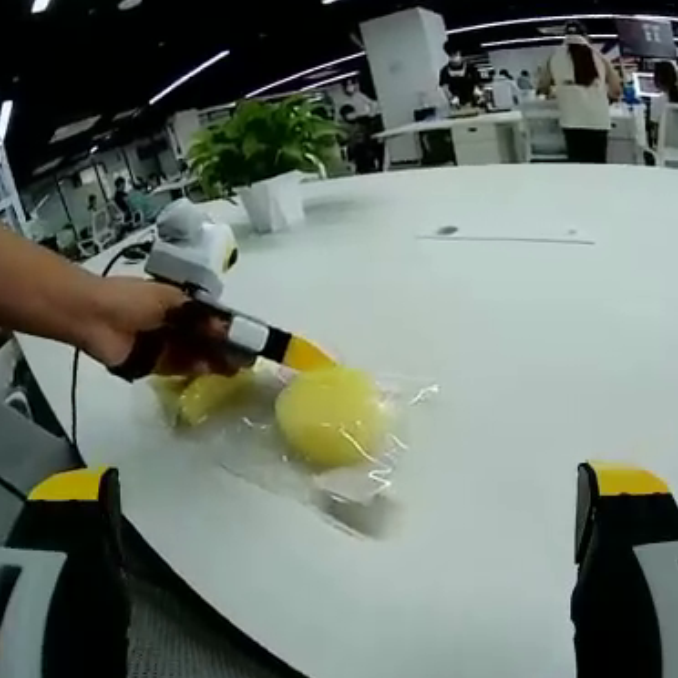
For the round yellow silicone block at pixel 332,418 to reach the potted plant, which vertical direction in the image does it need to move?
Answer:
Up.
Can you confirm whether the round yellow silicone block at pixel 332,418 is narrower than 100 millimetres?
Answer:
Yes.
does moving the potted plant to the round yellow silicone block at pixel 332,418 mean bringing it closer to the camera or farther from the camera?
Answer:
Closer.
